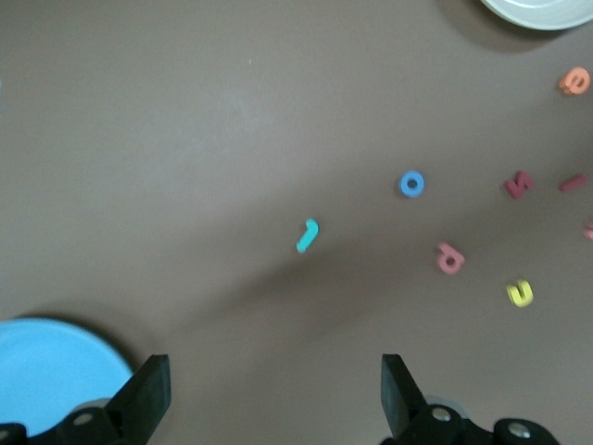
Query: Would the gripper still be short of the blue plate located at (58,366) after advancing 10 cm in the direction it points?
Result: Yes
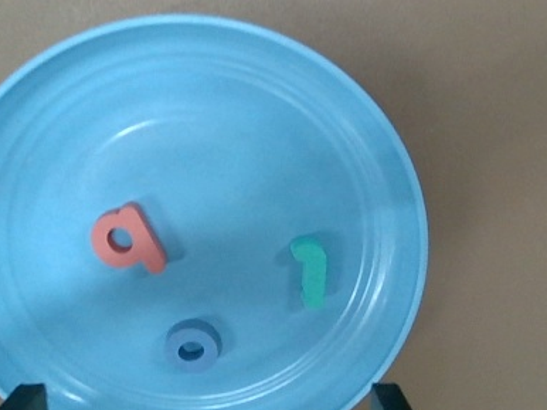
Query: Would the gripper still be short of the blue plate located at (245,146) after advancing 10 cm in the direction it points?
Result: No
